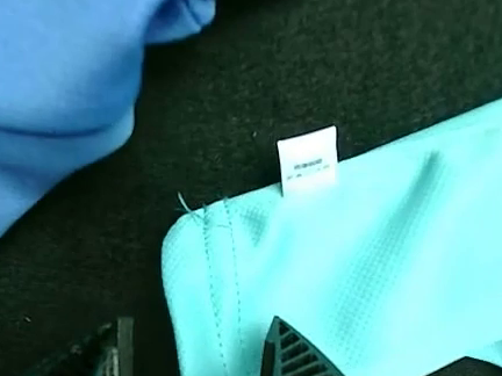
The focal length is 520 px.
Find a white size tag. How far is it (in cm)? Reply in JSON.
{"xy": [308, 157], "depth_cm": 15.3}
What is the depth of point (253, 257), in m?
0.157
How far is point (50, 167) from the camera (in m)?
0.150
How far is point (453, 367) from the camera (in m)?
0.189
